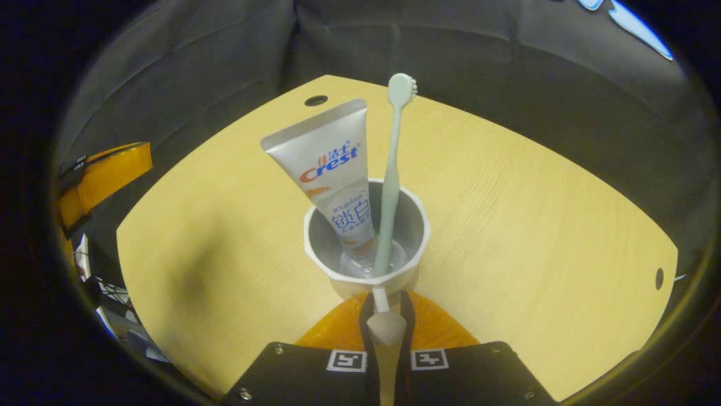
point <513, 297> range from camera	173 mm
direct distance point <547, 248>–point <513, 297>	84 mm
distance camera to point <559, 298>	154 mm
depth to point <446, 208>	258 mm
